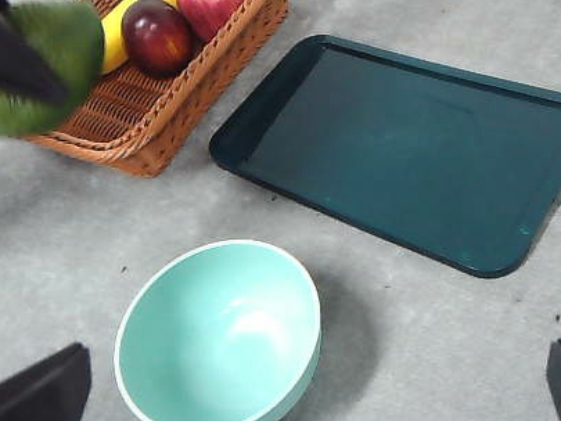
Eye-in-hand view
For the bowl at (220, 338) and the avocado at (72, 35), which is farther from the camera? That's the bowl.
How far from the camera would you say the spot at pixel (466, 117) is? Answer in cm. Around 46 cm.
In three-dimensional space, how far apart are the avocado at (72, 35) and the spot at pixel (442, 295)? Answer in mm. It comes to 263 mm.
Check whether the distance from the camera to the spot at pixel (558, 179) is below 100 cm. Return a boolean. true
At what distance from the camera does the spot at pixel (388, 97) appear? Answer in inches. The spot at pixel (388, 97) sits about 20 in away.
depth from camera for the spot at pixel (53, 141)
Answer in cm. Depth: 49 cm.
